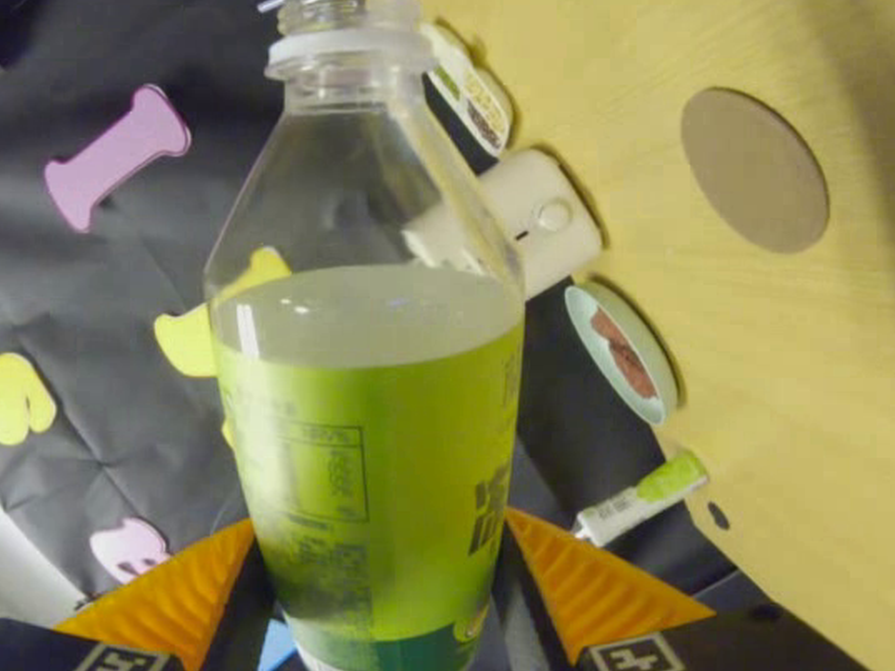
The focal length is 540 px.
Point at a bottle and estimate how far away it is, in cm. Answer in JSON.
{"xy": [365, 320], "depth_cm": 8.6}
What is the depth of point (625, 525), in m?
0.54
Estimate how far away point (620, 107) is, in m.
0.36
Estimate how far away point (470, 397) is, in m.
0.09
